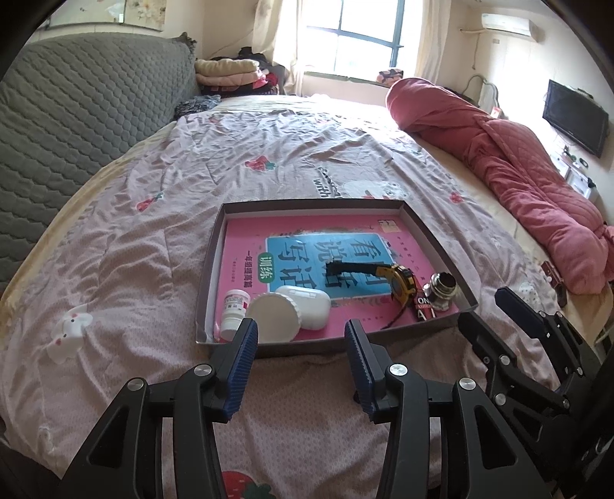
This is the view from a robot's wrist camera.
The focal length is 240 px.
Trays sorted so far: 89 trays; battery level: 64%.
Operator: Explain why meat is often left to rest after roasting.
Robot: Resting lets the juices settle back into the meat, so less runs out when it is sliced.
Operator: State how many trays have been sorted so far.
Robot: 89 trays
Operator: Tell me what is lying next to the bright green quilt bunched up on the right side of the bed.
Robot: The quilt bunched up on the right side of the bed is pink, not green.
Operator: What depth would a depth sensor at the camera report for the shallow brown tray at pixel [437, 245]? (Unit: millimetres)
Robot: 299
Operator: At what distance from the camera does the white rounded case at pixel [309, 303] appear? (Unit: millimetres)
Robot: 228
Operator: In this picture, how far from the camera is the red-and-black lighter at pixel [423, 307]? (Unit: millimetres)
Robot: 241
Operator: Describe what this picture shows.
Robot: Black robotic grippers reach toward a shallow tray holding a few small items on a bed, in a bright room with a window.
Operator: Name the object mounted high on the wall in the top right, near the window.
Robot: It is a white air conditioner.
